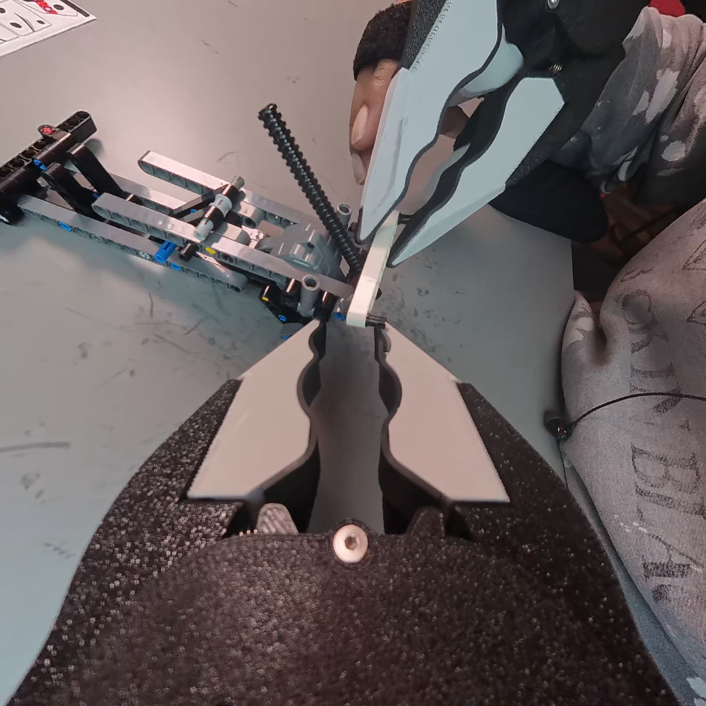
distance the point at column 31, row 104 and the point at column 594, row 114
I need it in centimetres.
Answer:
39.1
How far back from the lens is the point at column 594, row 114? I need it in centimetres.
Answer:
23.8
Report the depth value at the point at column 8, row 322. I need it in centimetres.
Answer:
13.4
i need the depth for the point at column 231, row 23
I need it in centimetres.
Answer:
26.1
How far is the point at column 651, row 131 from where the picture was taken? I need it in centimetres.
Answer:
25.3
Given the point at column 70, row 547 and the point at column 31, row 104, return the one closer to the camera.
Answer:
point at column 70, row 547
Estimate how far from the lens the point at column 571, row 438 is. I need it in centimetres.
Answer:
19.9
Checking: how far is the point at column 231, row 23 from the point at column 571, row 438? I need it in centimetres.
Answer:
43.5
